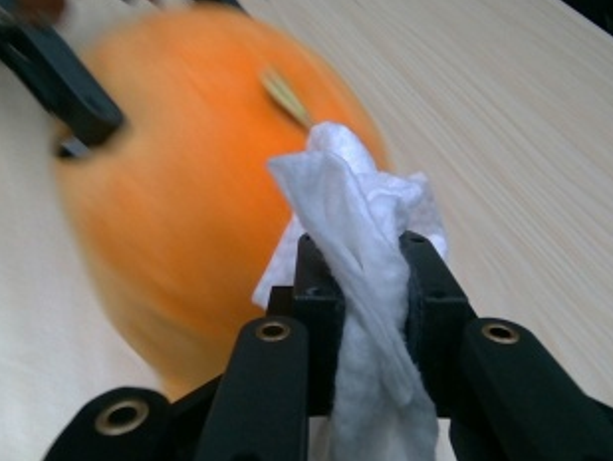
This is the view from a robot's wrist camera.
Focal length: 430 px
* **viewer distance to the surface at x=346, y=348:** 7.8 cm
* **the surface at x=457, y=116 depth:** 31.1 cm
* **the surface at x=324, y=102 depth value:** 13.5 cm
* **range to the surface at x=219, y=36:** 15.2 cm
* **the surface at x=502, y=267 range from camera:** 23.7 cm
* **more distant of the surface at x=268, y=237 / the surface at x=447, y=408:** the surface at x=268, y=237
